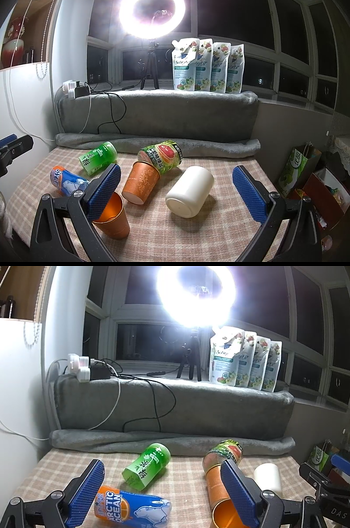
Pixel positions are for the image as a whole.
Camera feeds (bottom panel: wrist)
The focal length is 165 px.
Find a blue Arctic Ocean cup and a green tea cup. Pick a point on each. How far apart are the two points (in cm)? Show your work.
Blue Arctic Ocean cup: pixel (134, 511), depth ≈ 22.2 cm
Green tea cup: pixel (147, 469), depth ≈ 33.1 cm
Offset in the image plane ≈ 3.7 cm
Depth offset = 33.1 − 22.2 = 10.9 cm
Total distance = √(offset in the image plane² + depth offset²) = √(3.7² + 10.9²) = 11.5 cm
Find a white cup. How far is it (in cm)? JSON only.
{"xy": [268, 476], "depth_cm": 28.6}
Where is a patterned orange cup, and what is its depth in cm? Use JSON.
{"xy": [215, 484], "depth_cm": 29.7}
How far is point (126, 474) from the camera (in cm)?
33.0
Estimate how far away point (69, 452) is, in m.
0.418
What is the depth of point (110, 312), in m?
0.961
